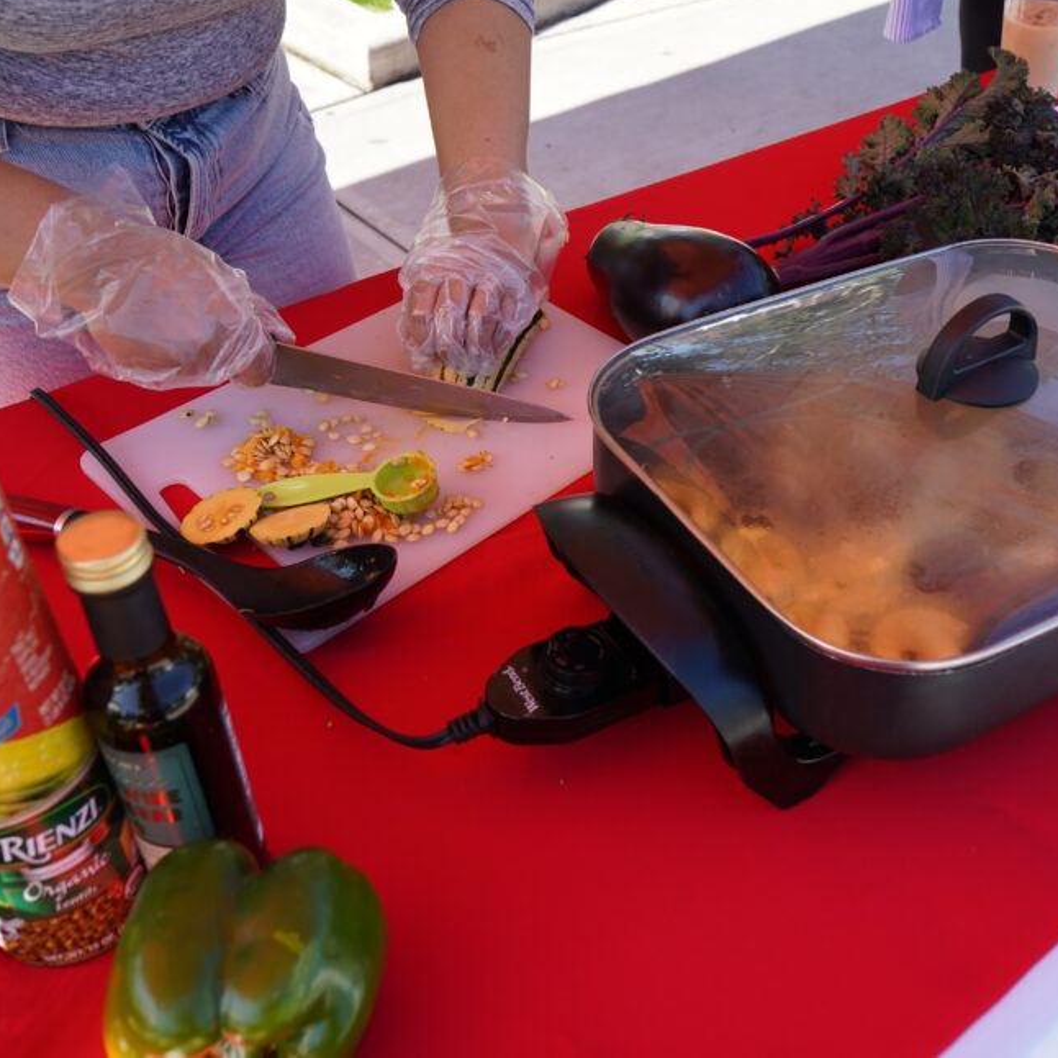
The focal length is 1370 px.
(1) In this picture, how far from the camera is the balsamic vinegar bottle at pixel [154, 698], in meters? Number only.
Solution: 0.561
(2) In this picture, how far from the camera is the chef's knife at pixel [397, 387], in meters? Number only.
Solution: 0.966
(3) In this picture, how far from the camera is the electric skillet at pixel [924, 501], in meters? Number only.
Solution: 0.684
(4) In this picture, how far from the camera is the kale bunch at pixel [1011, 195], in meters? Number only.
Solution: 1.084
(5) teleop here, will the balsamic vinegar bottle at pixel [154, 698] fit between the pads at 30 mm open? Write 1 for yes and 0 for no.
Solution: 0
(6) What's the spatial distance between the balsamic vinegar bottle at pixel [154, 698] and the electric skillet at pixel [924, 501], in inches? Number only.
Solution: 14.4
